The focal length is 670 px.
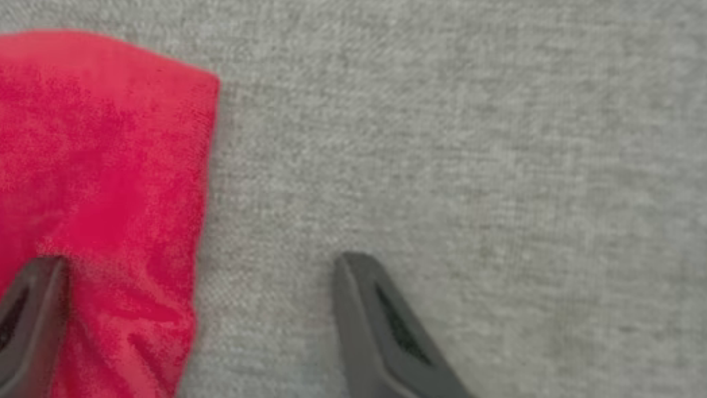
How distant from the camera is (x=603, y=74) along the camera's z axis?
0.346 feet

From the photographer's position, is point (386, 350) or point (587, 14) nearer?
point (386, 350)

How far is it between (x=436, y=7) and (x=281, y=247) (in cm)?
4.4

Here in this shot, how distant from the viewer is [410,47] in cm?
10.6

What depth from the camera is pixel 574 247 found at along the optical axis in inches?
3.85

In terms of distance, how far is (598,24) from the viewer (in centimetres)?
10.8

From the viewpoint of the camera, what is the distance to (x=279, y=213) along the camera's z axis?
0.10 metres

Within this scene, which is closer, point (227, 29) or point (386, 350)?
point (386, 350)

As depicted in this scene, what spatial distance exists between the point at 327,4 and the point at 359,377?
0.06 meters

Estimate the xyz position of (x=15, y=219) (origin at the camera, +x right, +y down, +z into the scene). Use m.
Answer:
(-0.052, 0.003, 0.095)

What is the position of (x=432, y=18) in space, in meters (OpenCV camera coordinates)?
(0.011, -0.027, 0.108)

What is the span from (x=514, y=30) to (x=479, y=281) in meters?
0.04

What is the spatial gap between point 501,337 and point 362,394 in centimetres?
2.0

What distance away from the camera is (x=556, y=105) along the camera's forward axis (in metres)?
0.10

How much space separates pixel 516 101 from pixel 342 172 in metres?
0.03

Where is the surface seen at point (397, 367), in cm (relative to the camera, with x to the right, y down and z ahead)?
(0.5, 2.0, 8.2)

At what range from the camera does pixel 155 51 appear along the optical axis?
0.341 ft

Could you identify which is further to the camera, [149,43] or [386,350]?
[149,43]

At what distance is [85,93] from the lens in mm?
97

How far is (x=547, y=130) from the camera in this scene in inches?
4.05

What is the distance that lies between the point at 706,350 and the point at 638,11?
4.8cm
